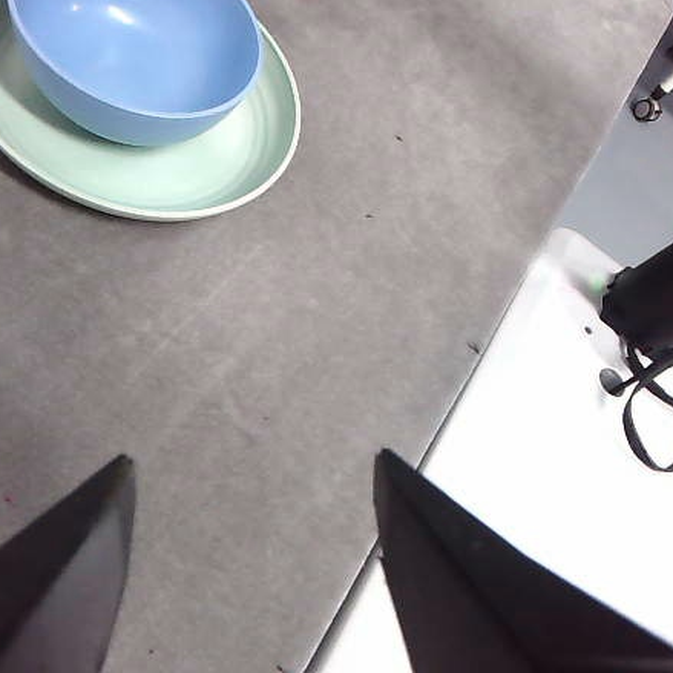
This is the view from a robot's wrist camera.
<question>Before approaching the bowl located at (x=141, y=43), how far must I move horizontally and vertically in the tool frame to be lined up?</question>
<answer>left by 2.8 inches and up by 2.8 inches</answer>
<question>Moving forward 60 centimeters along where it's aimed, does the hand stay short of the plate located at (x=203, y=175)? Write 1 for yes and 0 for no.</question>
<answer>0</answer>
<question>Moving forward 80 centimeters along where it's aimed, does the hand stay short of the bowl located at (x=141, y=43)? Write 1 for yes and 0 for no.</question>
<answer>0</answer>
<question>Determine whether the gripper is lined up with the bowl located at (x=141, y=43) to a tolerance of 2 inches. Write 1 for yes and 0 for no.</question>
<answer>0</answer>
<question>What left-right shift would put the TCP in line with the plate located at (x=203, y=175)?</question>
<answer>left by 1.3 inches</answer>
